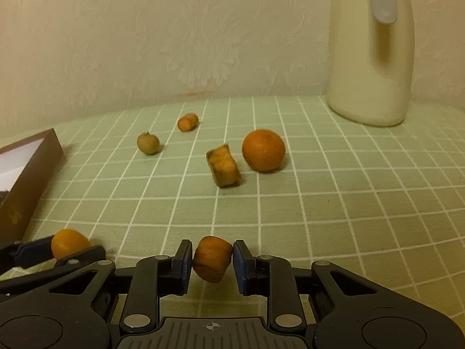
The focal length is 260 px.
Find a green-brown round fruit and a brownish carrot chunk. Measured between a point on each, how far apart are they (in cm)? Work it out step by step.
Green-brown round fruit: at (147, 143), depth ≈ 29.6 cm
Brownish carrot chunk: at (223, 166), depth ≈ 22.5 cm
Difference across the image ≈ 9.1 cm
Depth difference = 29.6 - 22.5 = 7.1 cm
Total distance = sqrt(difference across the image^2 + depth difference^2) = sqrt(9.1^2 + 7.1^2) = 11.5 cm
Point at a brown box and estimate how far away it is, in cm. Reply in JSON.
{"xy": [28, 180], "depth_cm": 25.1}
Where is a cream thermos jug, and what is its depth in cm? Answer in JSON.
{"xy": [370, 48], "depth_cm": 23.8}
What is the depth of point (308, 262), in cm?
16.8
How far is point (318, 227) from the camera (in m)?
0.191
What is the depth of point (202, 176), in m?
0.262
